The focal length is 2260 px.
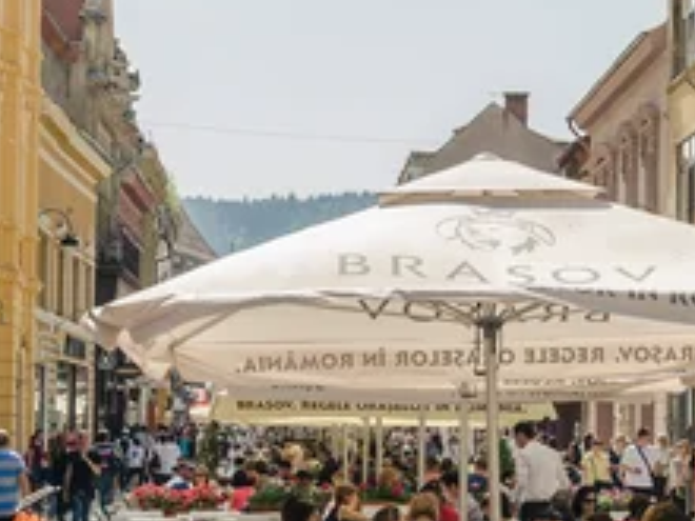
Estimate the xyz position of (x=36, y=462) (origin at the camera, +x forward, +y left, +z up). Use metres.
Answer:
(39.29, 5.38, -3.50)

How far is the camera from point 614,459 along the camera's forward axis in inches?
1457

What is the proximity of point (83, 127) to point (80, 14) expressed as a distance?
22.3 ft

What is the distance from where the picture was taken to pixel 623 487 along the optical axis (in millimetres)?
30038

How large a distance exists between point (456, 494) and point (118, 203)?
2380 inches

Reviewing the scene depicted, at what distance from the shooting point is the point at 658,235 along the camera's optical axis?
9981 millimetres

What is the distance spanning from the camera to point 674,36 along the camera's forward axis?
45678 millimetres

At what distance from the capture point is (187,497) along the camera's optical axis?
70.8ft

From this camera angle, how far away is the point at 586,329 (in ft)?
44.2

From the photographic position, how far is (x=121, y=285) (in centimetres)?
7376

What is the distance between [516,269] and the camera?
951 centimetres

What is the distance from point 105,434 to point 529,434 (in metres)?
38.9

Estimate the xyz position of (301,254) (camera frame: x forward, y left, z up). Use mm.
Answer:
(9785, 197, 27)

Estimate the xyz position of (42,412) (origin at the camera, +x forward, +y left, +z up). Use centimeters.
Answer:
(5531, 742, -370)

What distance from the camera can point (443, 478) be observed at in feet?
61.8

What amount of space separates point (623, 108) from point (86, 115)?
21.1 m
